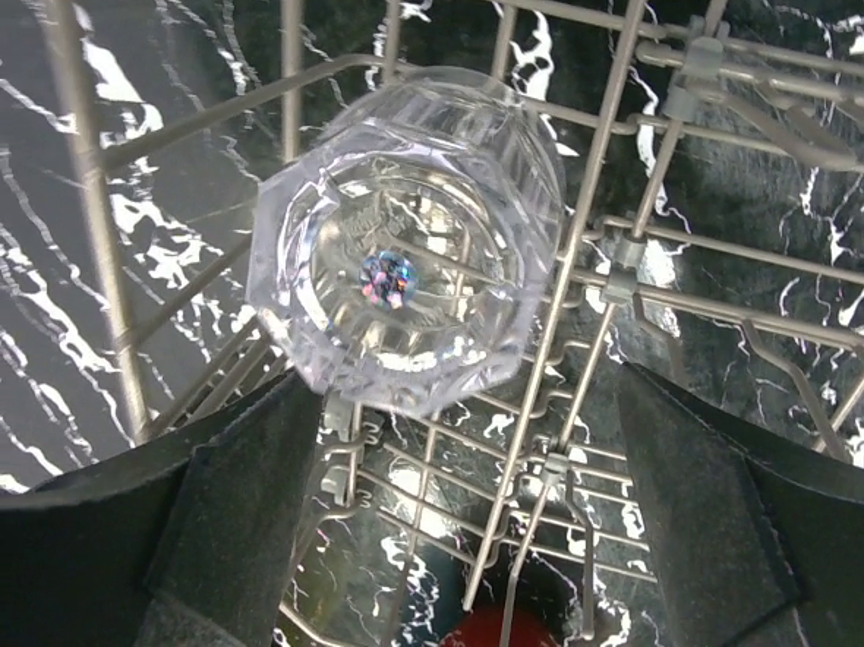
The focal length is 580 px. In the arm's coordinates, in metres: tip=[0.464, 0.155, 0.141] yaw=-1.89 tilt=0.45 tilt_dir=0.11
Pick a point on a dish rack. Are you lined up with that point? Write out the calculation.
Dish rack: pixel (705, 57)
Going straight down, the gripper lands at: (527, 219)
Gap right in the picture ≈ 0.059 m
Gap up in the picture ≈ 0.072 m
Picture right, in the arm's axes = (cos(yaw), sin(yaw)) = (cos(-1.89), sin(-1.89)) = (-0.314, -0.949)
Picture up, in the arm's axes = (-sin(yaw), cos(yaw)) = (0.949, -0.314)
Move = gap right × picture right + gap up × picture up = 0.059 × (-0.314, -0.949) + 0.072 × (0.949, -0.314) = (0.050, -0.079) m
New position = tip + move = (0.464, 0.155) + (0.050, -0.079) = (0.514, 0.076) m
Length of the move = √(0.050² + (-0.079)²) = 0.093 m
Lined up (within 0.02 m)? 0.093 ≥ 0.02, so no
